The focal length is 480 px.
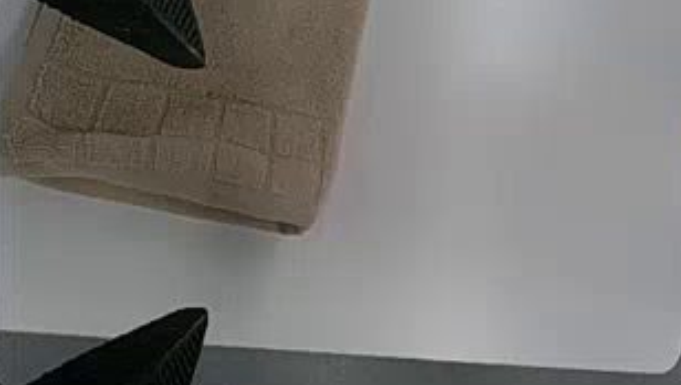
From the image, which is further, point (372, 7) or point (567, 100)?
point (567, 100)

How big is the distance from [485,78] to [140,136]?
25.1 centimetres

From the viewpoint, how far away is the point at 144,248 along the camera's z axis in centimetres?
27.0

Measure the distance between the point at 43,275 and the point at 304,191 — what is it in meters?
0.13

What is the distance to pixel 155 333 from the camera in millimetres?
168

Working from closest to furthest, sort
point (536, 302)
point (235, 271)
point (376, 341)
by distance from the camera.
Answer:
point (235, 271) → point (376, 341) → point (536, 302)

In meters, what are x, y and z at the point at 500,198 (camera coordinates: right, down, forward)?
(0.127, 0.004, 0.369)

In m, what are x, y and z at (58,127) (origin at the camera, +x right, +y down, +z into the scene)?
(-0.133, -0.031, 0.243)

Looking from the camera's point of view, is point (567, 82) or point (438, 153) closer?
point (438, 153)

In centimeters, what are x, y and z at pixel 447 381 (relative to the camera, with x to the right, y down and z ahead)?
(29.5, 51.8, 129.3)

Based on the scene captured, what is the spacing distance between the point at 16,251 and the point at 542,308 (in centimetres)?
35.3

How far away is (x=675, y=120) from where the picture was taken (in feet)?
1.54

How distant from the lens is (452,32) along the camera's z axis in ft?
1.17

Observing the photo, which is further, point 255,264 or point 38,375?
point 38,375

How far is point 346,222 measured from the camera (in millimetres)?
316

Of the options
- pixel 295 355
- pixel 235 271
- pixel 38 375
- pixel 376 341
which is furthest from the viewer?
pixel 295 355

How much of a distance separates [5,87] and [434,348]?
0.956 feet

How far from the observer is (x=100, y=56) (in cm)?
25.2

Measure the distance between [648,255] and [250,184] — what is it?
398mm

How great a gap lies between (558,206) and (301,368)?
0.89 meters

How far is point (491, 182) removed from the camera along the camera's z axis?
365mm

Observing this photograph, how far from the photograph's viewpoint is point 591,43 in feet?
1.38

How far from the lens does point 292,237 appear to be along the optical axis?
0.30 metres
